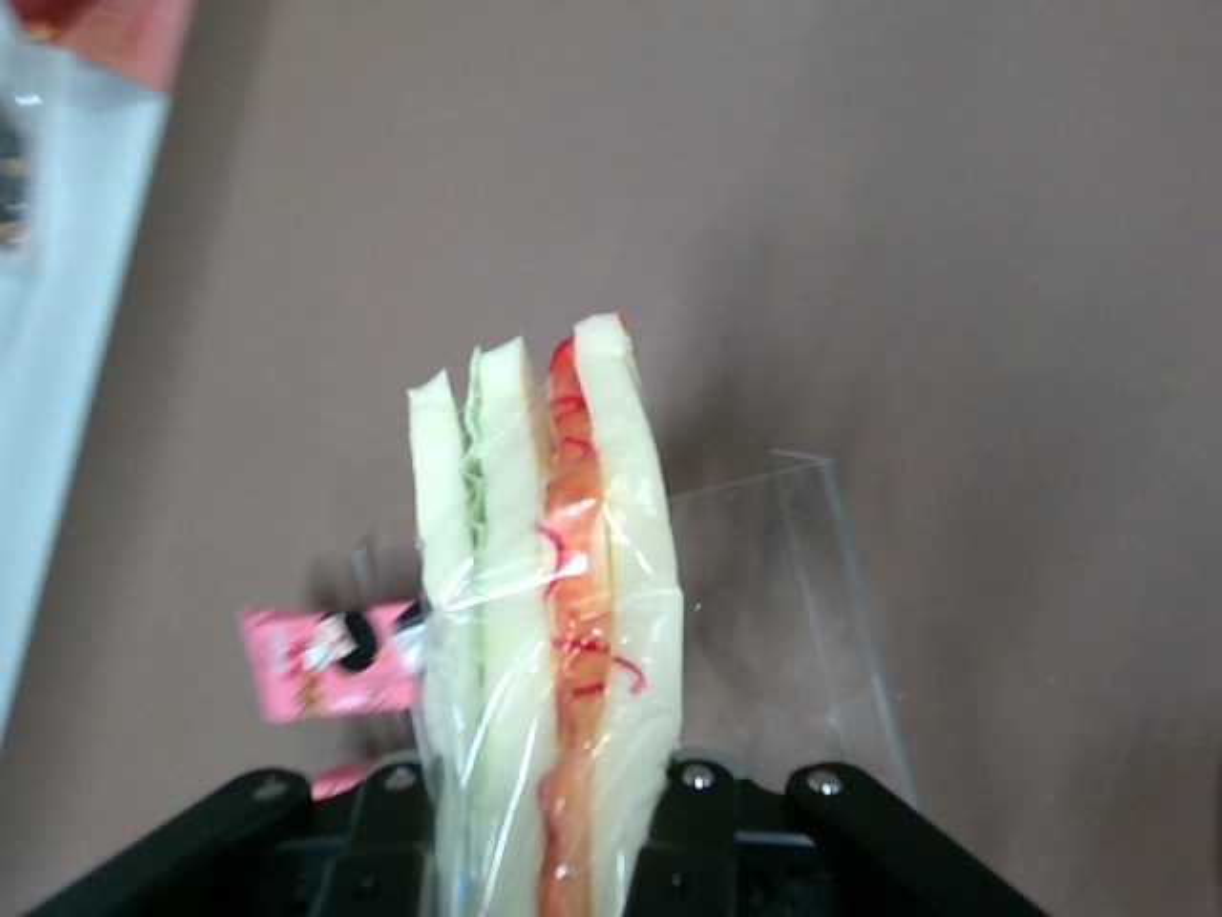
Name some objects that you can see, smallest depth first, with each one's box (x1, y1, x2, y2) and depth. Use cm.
1. pink candy wrapper: [241, 602, 424, 722], 35.0 cm
2. clear plastic container: [670, 451, 915, 802], 38.8 cm

